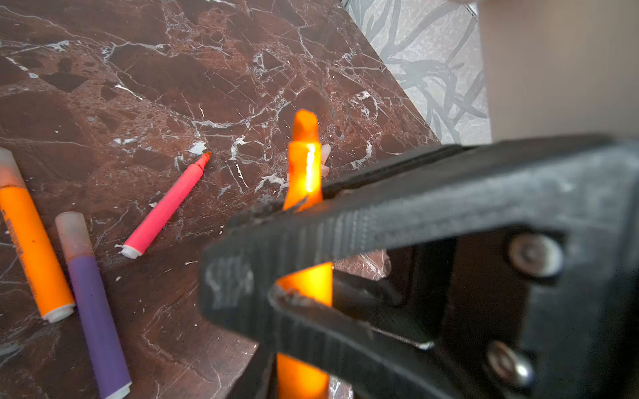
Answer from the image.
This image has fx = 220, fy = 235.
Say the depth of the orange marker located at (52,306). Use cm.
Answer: 15.0 centimetres.
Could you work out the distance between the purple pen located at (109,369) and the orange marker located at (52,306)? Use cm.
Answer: 5.5 centimetres.
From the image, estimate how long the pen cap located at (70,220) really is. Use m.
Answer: 0.035 metres.
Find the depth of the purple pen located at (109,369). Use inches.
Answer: 6.0 inches.
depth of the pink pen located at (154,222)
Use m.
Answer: 0.199 metres.
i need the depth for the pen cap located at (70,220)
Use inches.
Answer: 6.8 inches.
